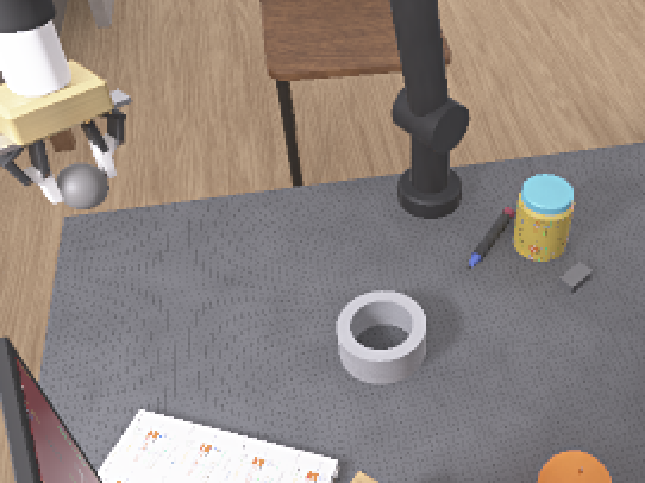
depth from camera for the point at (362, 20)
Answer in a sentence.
The point at (362, 20) sits 190.3 centimetres from the camera.
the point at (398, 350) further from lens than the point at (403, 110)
No.
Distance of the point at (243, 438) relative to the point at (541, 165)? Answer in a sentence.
The 3D distance between the point at (541, 165) and the point at (243, 438) comes to 63.2 centimetres.
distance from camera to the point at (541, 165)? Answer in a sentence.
In camera coordinates, the point at (541, 165) has a depth of 115.3 centimetres.
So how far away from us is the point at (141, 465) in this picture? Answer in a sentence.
Seen from the camera, the point at (141, 465) lies at a depth of 84.0 centimetres.
